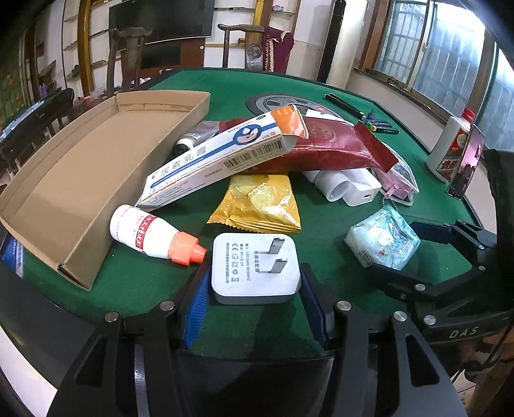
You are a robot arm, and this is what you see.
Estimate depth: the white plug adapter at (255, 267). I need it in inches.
~4.1 in

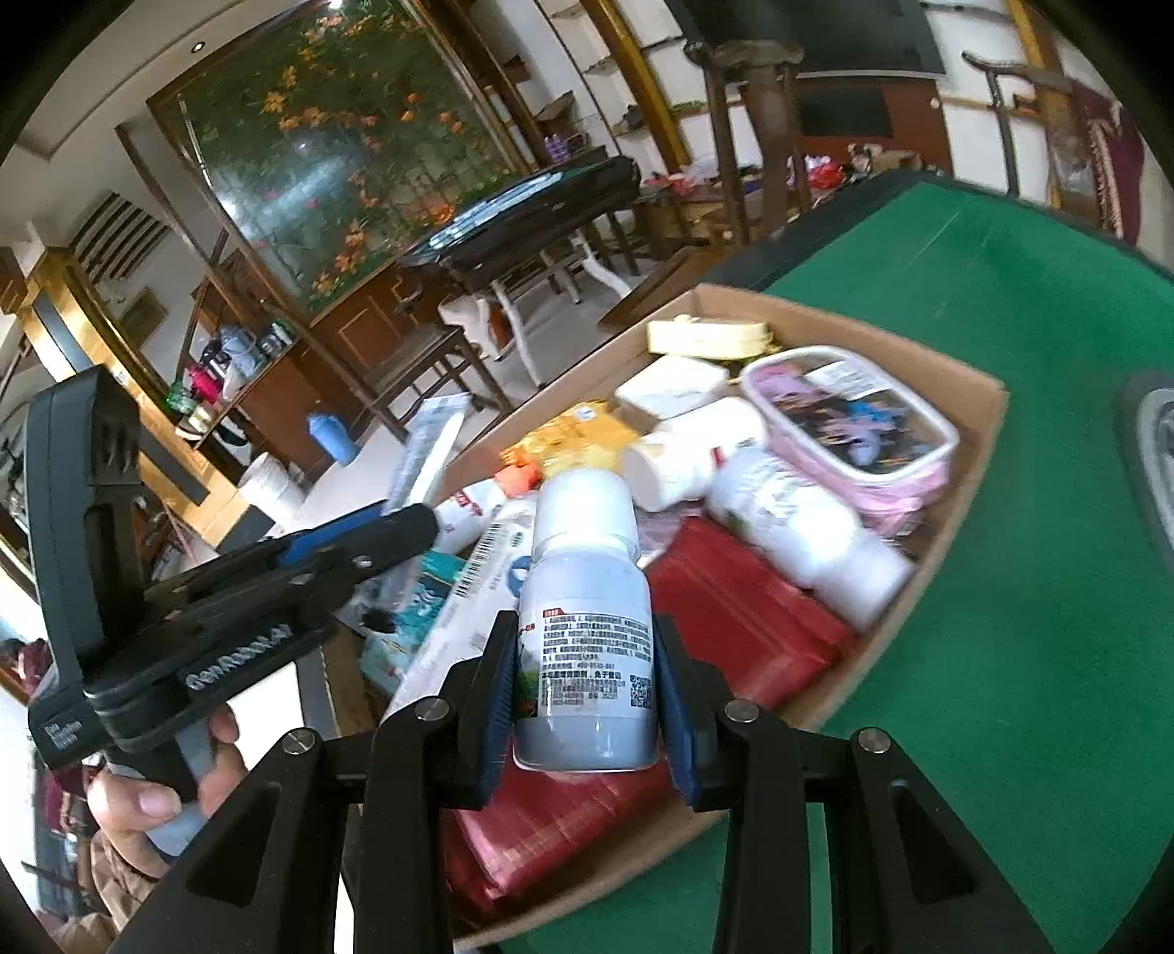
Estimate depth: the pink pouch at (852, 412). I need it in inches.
~6.0 in

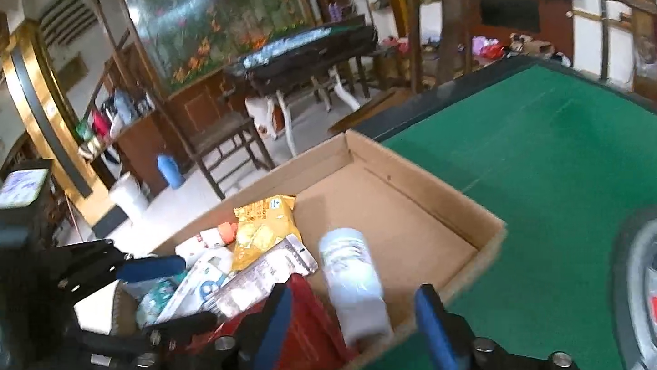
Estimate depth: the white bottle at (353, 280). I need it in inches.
~6.4 in

